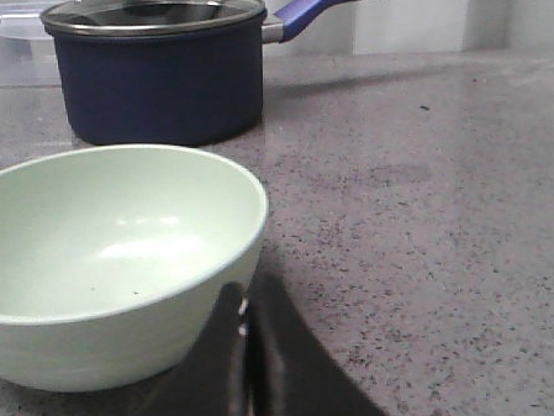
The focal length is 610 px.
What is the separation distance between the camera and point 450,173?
388 mm

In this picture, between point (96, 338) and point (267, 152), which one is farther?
point (267, 152)

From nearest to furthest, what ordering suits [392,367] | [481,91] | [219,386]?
[219,386] → [392,367] → [481,91]

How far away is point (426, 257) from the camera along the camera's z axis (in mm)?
304

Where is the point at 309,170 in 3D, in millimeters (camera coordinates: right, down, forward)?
(21, -24, 397)

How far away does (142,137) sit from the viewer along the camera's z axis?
425mm

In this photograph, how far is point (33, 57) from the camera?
22.45 inches

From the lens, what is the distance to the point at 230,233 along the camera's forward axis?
0.889ft

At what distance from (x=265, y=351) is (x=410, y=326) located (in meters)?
0.181

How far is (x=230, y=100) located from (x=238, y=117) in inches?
0.70

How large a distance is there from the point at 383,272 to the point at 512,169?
149mm

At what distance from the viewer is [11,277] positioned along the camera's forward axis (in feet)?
0.882

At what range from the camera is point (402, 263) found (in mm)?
299

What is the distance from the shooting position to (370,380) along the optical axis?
23.2cm

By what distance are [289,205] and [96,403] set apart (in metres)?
0.166

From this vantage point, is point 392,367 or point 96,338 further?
point 392,367

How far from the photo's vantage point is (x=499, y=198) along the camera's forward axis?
35.6cm

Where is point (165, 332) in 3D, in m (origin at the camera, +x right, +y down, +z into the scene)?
(-0.036, 0.040, 0.196)

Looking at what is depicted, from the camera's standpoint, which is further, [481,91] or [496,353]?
[481,91]

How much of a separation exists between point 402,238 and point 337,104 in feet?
0.731

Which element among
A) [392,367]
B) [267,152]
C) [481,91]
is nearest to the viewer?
[392,367]

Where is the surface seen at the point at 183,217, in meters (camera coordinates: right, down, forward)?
(-0.046, 0.005, 0.296)

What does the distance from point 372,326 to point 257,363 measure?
0.574 feet
